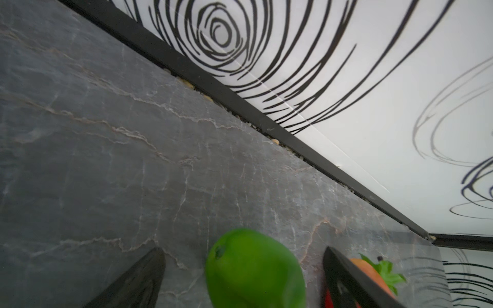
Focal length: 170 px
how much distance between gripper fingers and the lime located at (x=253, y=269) 0.009 m
